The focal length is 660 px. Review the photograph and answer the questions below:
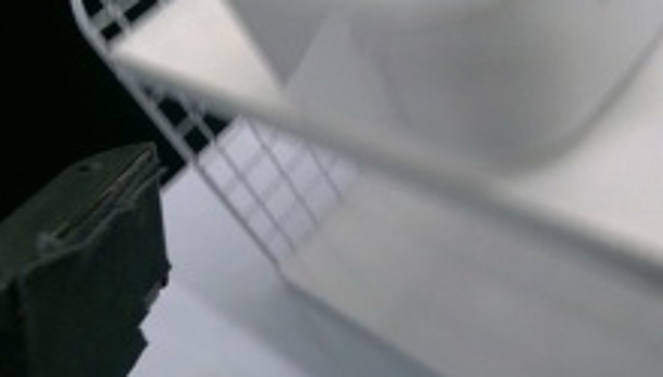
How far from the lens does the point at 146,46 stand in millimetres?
317

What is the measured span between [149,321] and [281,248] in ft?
0.359

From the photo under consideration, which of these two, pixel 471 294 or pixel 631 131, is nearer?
pixel 631 131

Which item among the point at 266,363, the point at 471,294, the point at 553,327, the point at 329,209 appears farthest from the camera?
the point at 329,209

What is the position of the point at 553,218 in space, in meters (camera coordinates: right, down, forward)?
(0.053, 0.007, 0.155)

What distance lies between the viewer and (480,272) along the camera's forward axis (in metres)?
0.379

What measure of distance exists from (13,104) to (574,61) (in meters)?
1.132

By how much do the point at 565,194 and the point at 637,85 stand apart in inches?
1.60

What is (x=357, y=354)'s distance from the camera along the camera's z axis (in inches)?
15.70

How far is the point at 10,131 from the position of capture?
1.121m

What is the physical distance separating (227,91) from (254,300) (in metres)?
0.235

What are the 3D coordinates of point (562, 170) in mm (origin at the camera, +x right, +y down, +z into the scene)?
(58, -5, 162)

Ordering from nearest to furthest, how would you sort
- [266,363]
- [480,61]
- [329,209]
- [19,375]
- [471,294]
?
[19,375] → [480,61] → [471,294] → [266,363] → [329,209]

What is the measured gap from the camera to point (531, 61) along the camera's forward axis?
143 millimetres

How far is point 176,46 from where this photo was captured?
0.303m

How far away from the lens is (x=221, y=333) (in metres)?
0.457

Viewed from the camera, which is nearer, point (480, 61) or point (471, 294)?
point (480, 61)

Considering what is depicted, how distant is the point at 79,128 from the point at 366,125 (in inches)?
42.58

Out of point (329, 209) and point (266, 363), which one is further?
point (329, 209)

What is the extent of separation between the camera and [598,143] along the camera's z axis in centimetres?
16.3

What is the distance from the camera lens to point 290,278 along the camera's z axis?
1.454 ft

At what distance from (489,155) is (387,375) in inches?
9.43

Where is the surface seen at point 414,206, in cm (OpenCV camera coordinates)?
(5.6, 1.2, 43.7)
